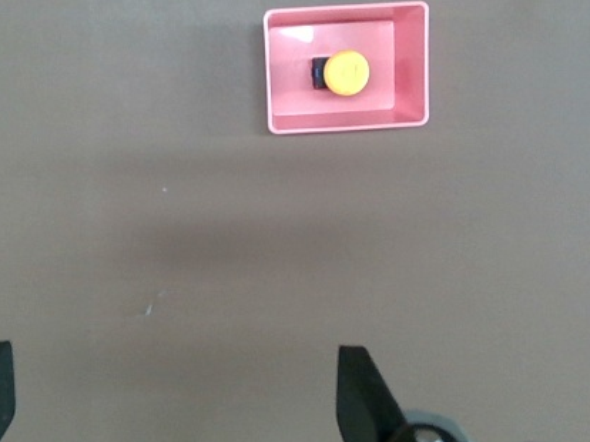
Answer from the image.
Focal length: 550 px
Would turning the camera right swing it toward or away from the pink box at [389, 32]?

toward

Which side of the image is free of the pink box at [389, 32], right or left?

left

